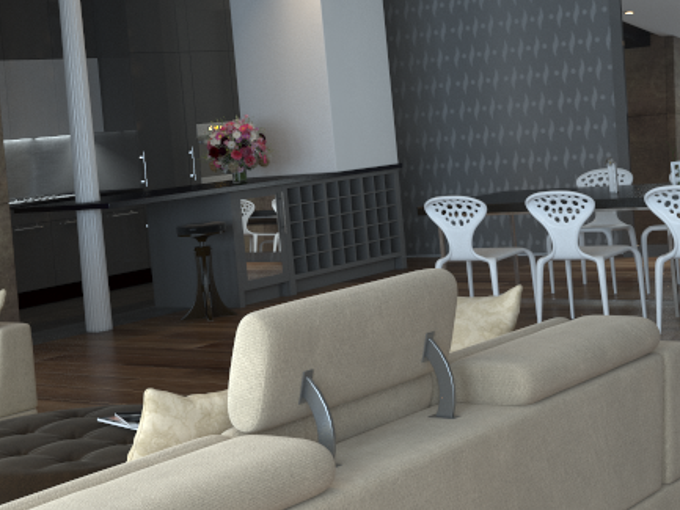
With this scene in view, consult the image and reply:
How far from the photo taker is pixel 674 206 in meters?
8.53

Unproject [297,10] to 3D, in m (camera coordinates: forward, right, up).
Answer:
(11.72, -0.35, 2.08)

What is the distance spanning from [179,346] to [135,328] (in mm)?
1088

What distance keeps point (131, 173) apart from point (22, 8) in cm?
187

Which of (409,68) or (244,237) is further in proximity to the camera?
(409,68)

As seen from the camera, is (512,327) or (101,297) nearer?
(512,327)

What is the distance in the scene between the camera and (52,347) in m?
9.41

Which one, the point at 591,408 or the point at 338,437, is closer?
the point at 338,437

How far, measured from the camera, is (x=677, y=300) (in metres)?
8.60

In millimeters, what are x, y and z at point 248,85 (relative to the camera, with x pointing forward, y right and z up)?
(12134, -794, 1484)

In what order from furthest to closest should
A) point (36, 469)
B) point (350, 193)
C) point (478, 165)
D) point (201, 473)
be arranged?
point (478, 165) > point (350, 193) > point (36, 469) > point (201, 473)

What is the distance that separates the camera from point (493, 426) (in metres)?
3.41

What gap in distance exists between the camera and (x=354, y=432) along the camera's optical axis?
3404 millimetres

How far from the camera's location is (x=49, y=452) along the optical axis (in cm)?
453

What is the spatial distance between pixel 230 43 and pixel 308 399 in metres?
11.3

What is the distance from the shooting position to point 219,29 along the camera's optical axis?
45.8 feet

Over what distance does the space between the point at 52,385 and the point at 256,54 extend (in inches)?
193

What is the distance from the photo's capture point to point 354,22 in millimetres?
11958

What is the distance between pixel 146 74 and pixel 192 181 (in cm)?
118

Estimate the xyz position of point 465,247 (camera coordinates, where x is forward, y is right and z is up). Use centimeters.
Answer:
(871, 76, 5)

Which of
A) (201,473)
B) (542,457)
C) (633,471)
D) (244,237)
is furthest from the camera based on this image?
(244,237)

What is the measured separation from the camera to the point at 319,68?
11.7 m

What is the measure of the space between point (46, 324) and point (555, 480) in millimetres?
7634
